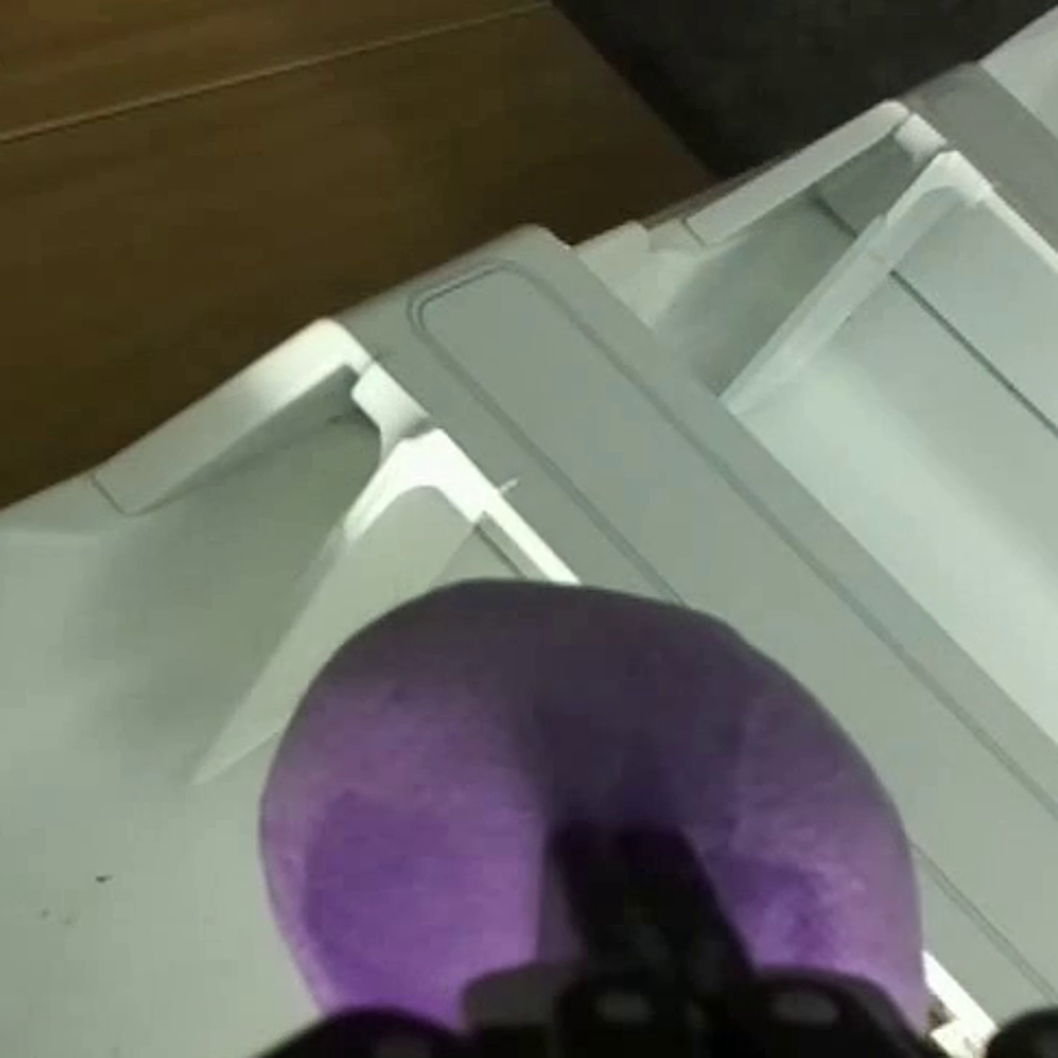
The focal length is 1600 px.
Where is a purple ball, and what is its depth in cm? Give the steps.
Pixel: (536, 707)
Opposite edges: (263, 803), (890, 803)
Size in the image = 890 - 263 = 627 px
True size ≈ 6.9 cm
Depth = focal length * true size / size in the image = 1600 * 6.9 / 627 = 17.6 cm
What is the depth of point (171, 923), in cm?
43.9
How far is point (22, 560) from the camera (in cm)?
39.1
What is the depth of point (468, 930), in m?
0.170
